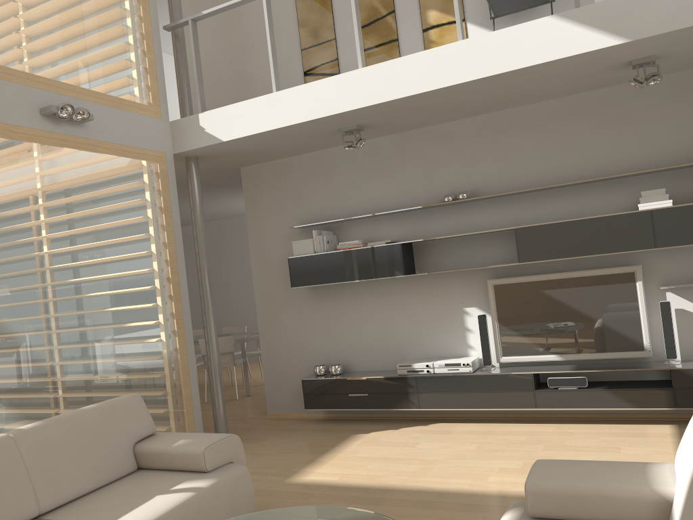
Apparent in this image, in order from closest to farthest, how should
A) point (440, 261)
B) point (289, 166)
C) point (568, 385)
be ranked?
point (568, 385), point (440, 261), point (289, 166)

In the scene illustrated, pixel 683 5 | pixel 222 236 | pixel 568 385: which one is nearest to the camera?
pixel 683 5

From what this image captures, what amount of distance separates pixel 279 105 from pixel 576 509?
379cm

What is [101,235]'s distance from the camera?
183 inches

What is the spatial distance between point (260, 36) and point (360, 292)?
9.50 ft

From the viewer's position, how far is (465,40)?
4.27 meters

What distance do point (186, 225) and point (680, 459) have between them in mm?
10426

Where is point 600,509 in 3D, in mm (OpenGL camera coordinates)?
(920, -903, -2173)

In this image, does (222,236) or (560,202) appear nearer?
(560,202)

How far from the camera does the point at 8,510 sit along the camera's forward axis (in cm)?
281

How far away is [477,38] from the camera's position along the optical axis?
4239mm

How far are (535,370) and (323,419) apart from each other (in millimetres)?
2211

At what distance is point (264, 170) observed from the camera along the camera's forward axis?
20.8 ft

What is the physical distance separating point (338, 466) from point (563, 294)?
231 cm

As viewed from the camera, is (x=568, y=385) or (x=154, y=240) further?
(x=154, y=240)

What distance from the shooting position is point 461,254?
545 centimetres

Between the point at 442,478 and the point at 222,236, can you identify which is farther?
the point at 222,236

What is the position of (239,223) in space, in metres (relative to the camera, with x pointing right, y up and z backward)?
(-1.98, 0.67, -11.13)

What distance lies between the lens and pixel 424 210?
5598 millimetres

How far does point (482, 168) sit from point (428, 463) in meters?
2.57

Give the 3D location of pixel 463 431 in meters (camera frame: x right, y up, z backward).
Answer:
(0.99, -1.45, -5.06)

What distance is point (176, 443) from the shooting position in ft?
11.5

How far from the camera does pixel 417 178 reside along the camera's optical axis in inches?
221
